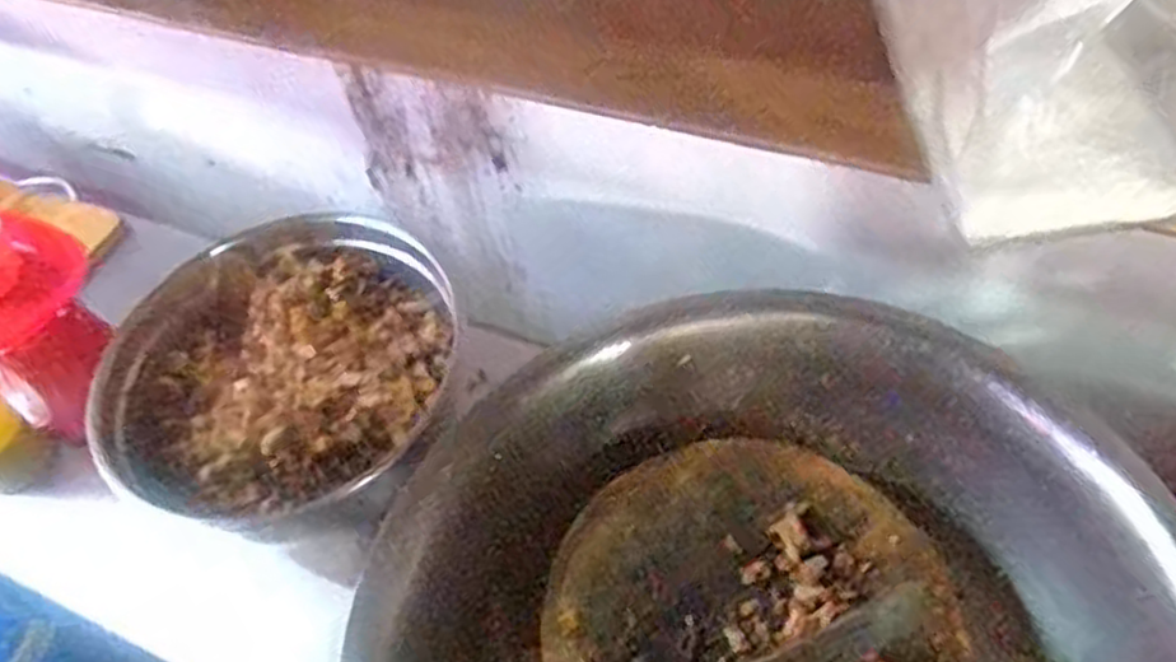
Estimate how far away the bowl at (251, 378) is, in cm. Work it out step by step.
Edges: (90, 382), (451, 382)
True size ≈ 32.2 cm
Size in pixels = 451 - 90 = 361 px
Focal length ≈ 920 px
Distance = focal length × true size / size in pixels = 920 × 32.2 / 361 = 82.1 cm
